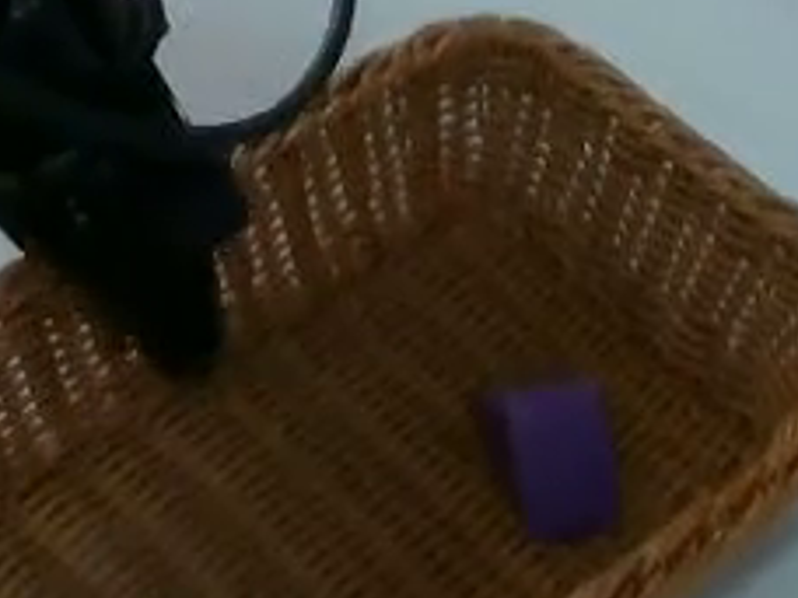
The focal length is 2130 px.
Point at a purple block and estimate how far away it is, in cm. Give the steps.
Location: (551, 442)
Opposite edges: (538, 387), (572, 541)
Apparent size = √((572 − 538)² + (541 − 387)²) = 158 px
Physical size ≈ 4.6 cm
Depth = focal length × physical size ÷ apparent size = 2130 × 4.6 ÷ 158 = 62.0 cm
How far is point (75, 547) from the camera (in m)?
0.614
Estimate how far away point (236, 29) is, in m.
0.770
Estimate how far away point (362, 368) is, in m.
0.666
